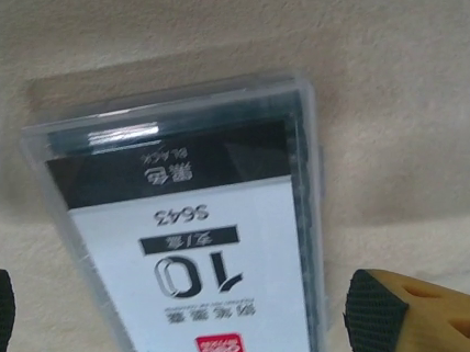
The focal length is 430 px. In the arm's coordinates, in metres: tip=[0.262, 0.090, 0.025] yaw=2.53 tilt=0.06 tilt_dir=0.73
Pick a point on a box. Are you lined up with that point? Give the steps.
Box: at (190, 257)
Spot straight below the gripper: (179, 274)
Error right in the image ≈ 0.002 m
Error up in the image ≈ 0.005 m
Image right, in the arm's axes = (cos(yaw), sin(yaw)) = (cos(2.53), sin(2.53)) = (-0.819, 0.574)
Image up, in the arm's axes = (-sin(yaw), cos(yaw)) = (-0.574, -0.819)
Move = error right · image right + error up · image up = 0.002 · (-0.819, 0.574) + 0.005 · (-0.574, -0.819) = (-0.005, -0.003) m
New position = tip + move = (0.262, 0.090) + (-0.005, -0.003) = (0.257, 0.087) m
Distance to move = √((-0.005)² + (-0.003)²) = 0.006 m
Lined up (within 0.02 m)? 0.006 < 0.02, so yes
